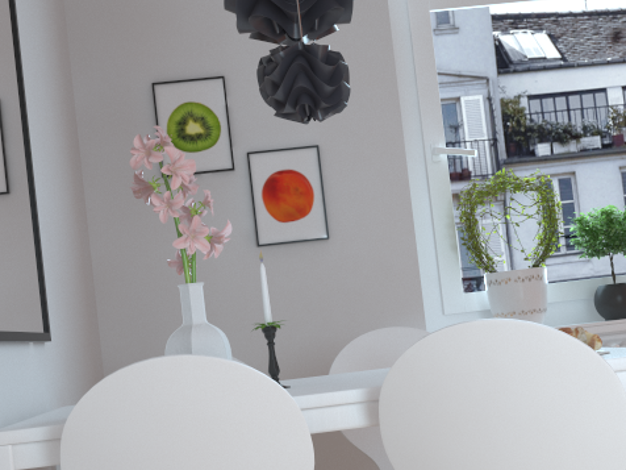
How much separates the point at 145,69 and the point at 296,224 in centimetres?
73

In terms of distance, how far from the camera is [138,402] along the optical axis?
1.93 metres

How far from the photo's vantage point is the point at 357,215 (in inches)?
157

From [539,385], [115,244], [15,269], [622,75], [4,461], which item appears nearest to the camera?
[539,385]

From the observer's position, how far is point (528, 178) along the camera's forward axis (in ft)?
13.4

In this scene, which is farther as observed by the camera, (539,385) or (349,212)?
(349,212)

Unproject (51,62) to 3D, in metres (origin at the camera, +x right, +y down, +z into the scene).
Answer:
(-0.78, -0.52, 3.55)

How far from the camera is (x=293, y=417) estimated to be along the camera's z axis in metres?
1.96

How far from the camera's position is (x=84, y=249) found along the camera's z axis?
3792mm

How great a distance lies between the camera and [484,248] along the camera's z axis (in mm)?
4169

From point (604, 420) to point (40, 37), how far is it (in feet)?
7.01

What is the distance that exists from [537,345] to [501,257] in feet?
7.64

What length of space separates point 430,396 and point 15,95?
4.54ft

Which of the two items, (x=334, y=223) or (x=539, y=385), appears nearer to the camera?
(x=539, y=385)

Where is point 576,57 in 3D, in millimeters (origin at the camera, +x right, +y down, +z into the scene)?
(960, -645, 4252)

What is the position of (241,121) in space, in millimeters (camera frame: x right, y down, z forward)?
(-243, -383, 3994)

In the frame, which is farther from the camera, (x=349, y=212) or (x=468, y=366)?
(x=349, y=212)

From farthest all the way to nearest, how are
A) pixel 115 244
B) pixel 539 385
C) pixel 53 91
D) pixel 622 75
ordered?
pixel 622 75 → pixel 115 244 → pixel 53 91 → pixel 539 385

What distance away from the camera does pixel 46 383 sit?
282cm

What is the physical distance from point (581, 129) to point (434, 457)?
8.15ft

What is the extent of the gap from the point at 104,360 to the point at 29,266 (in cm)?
122

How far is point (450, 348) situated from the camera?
1.92 m

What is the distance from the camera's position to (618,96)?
4.25 metres
